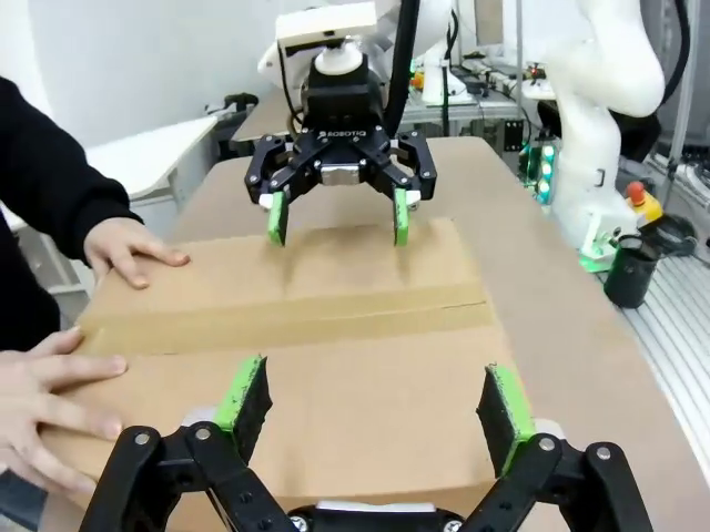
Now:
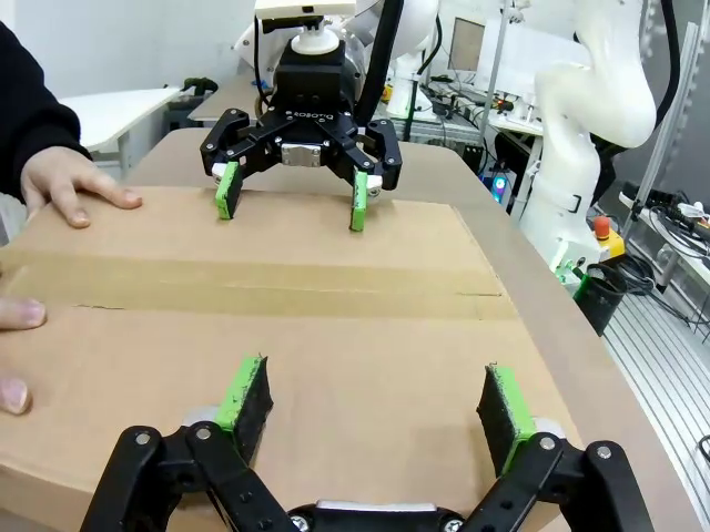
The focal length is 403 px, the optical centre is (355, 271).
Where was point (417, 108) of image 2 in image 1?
[451, 92]
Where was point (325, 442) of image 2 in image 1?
[328, 441]
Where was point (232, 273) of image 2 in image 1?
[266, 315]
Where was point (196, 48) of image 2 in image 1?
[229, 66]
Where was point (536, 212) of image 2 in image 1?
[564, 191]
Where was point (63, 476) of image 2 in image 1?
hidden
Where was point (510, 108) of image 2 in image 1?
[544, 76]
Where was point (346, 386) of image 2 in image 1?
[346, 399]
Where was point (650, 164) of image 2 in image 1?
[678, 121]
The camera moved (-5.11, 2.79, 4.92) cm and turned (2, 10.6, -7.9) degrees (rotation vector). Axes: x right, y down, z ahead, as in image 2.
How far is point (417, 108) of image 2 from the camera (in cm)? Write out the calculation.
Same point in image 1: (451, 92)
Lens distortion: too large to triangulate
Depth by eye: about 151.7 cm
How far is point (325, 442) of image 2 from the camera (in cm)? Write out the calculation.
Same point in image 1: (328, 441)
Lens distortion: too large to triangulate
Depth by eye: about 13.7 cm
